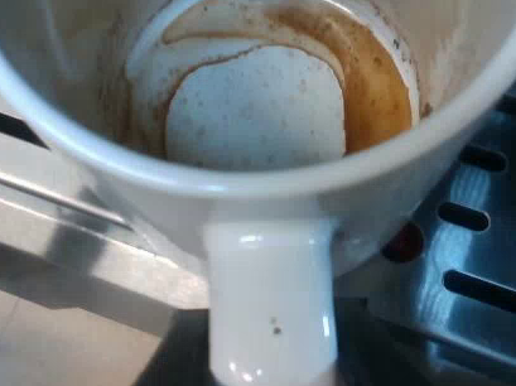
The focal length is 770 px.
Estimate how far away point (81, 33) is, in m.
0.141
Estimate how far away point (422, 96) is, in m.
0.156
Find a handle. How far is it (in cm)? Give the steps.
Pixel: (271, 318)
Edge pixels: (209, 349), (335, 345)
Span in pixels = sqrt((335 - 209)**2 + (349 - 345)**2) = 126 px
Real span ~ 1.5 cm
Depth = focal length * real span / span in pixels = 770 * 1.5 / 126 = 9.2 cm
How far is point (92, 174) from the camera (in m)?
0.097
